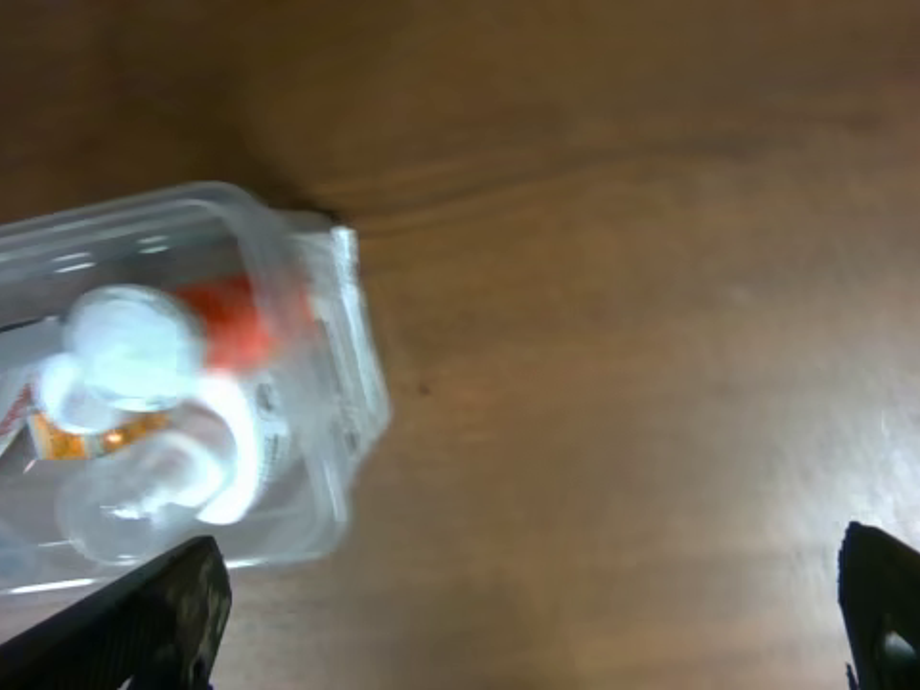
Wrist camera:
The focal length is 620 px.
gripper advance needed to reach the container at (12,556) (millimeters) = 202
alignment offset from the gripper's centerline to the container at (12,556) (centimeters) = 29.1 to the left / 19.2 down
